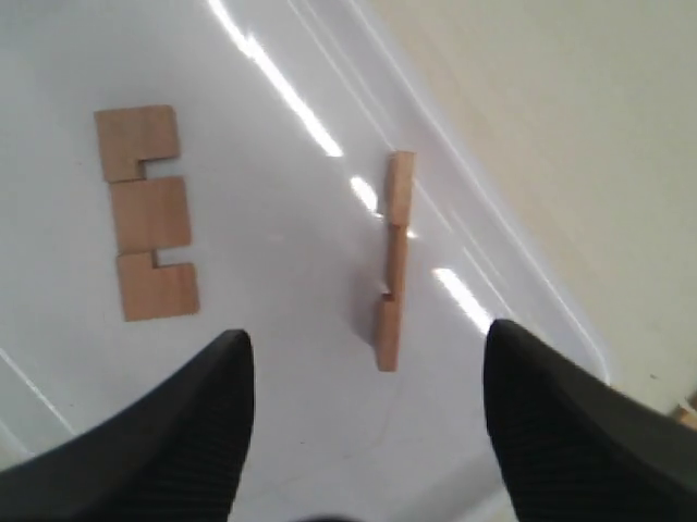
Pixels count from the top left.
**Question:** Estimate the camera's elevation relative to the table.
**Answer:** Approximately 0.199m.

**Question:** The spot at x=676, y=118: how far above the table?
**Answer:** Approximately 0.000m.

